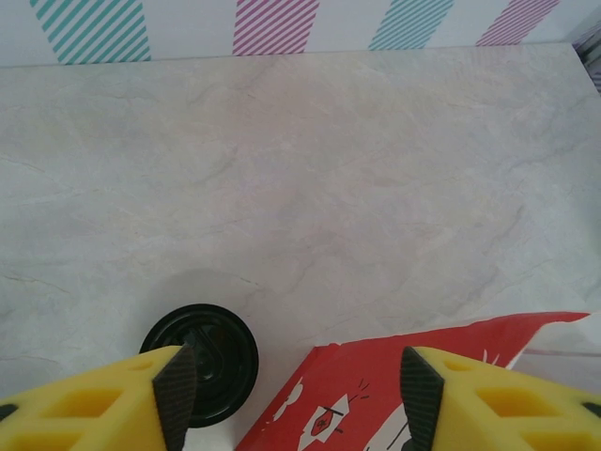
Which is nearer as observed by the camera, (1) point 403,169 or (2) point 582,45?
(1) point 403,169

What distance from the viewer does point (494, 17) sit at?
482mm

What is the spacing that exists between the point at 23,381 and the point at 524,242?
513 millimetres

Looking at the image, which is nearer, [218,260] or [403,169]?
[218,260]

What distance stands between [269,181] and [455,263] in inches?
8.67

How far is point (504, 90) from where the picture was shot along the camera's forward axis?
20.11 inches

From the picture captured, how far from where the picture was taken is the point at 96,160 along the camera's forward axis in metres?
0.345

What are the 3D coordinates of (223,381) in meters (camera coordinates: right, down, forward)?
(-0.056, 0.122, 0.292)

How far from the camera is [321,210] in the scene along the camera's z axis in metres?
0.384

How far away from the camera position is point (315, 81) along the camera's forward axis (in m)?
0.437

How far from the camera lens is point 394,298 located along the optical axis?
1.219 ft

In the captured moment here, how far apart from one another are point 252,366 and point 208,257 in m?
0.108

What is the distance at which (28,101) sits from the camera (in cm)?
34.8

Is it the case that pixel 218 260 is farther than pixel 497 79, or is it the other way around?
pixel 497 79

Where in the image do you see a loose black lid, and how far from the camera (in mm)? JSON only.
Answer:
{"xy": [202, 361], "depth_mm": 294}

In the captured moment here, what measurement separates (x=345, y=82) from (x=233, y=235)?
23.9 cm

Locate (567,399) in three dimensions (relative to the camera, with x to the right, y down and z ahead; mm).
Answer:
(49, 31, 65)

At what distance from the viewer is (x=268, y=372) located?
0.321 meters
